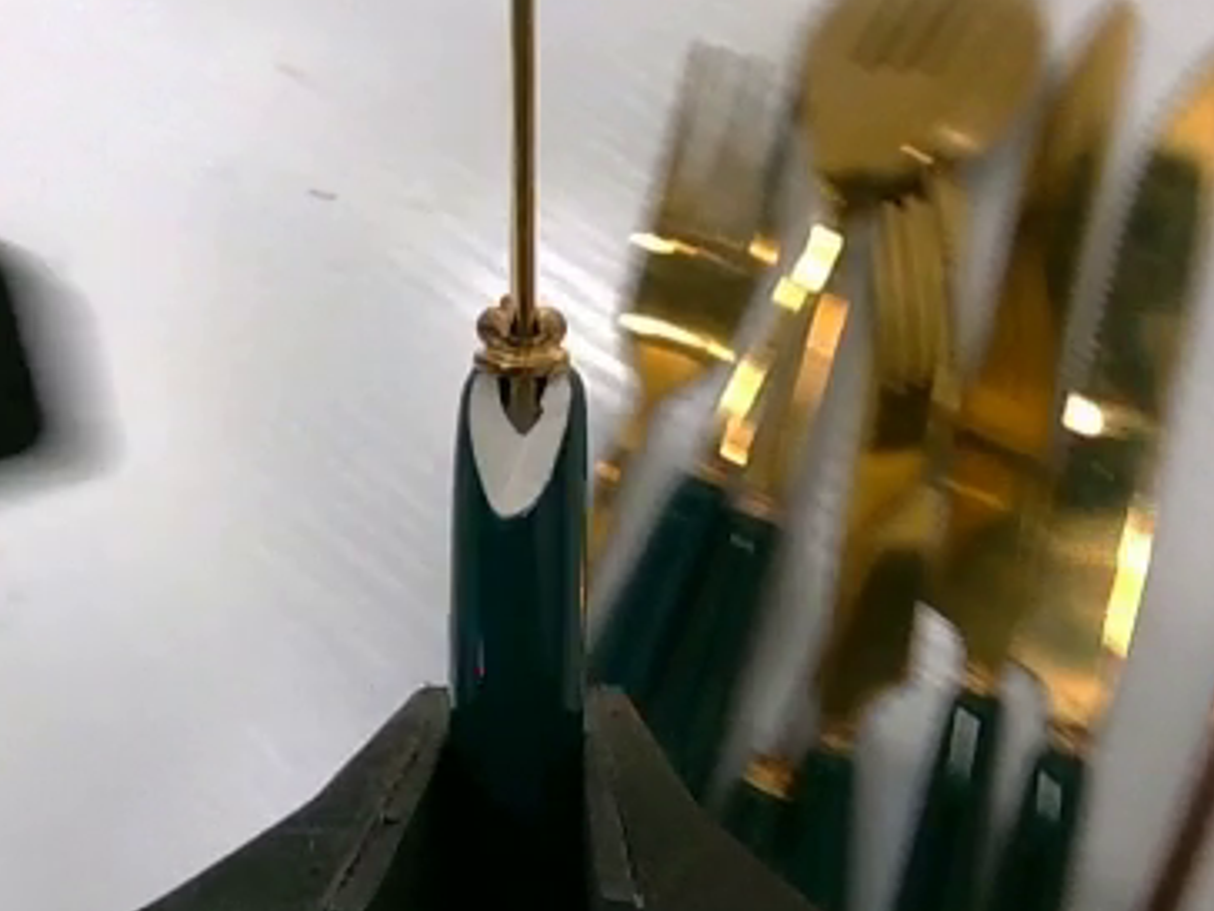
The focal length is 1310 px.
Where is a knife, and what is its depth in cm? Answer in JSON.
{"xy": [1098, 528], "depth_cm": 20.8}
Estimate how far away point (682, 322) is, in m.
0.236
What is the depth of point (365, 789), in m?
0.108
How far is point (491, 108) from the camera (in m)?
0.257
